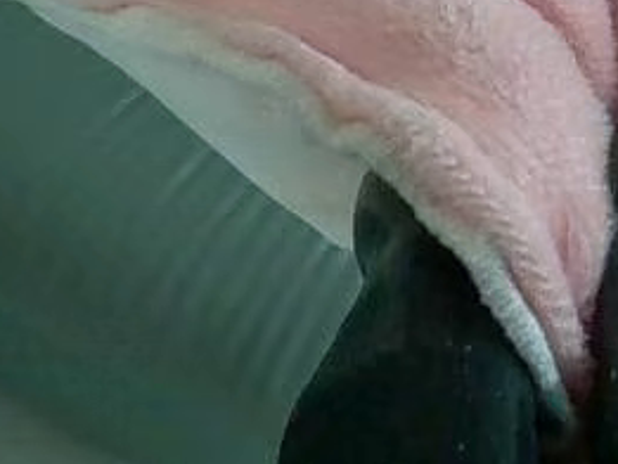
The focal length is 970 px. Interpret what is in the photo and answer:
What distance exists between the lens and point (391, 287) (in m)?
0.065

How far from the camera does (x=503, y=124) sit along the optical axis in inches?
2.80

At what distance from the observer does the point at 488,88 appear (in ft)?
0.241

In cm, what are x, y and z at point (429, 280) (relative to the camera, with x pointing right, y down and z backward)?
(0.8, 0.3, -6.5)

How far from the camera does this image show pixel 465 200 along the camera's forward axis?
0.212 ft

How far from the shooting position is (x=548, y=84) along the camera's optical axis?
7.7 cm

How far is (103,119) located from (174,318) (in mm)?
134

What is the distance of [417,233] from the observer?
6.8 cm

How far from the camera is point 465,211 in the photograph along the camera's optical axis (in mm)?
65

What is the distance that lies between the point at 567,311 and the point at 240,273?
0.523 m

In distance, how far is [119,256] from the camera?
1.923 ft

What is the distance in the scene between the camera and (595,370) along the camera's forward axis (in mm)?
64

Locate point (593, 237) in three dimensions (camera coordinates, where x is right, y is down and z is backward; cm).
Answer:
(2.1, 0.1, -6.9)

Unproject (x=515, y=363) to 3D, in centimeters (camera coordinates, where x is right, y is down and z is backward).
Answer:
(1.3, 0.9, -6.3)
